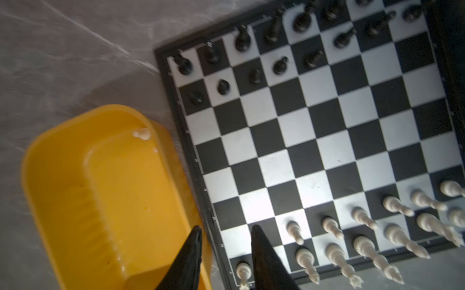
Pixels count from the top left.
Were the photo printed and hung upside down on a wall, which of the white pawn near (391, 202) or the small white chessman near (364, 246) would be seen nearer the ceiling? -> the small white chessman
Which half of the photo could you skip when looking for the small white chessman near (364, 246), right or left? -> left
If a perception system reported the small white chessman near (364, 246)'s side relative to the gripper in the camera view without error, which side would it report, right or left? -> right
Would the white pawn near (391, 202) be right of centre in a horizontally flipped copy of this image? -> no
